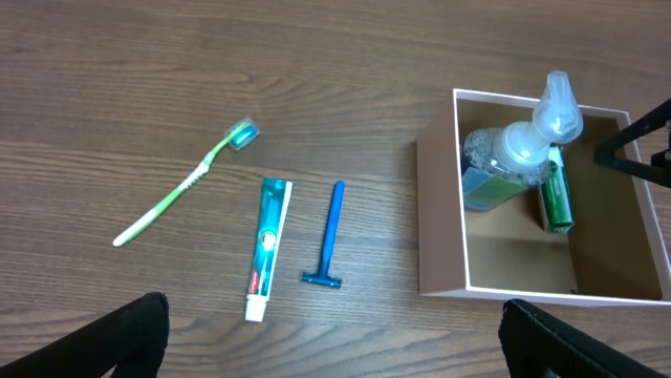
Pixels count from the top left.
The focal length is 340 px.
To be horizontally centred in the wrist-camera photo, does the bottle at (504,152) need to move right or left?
left

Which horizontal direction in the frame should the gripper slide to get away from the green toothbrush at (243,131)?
right

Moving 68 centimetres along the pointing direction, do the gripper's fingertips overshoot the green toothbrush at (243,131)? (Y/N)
Y

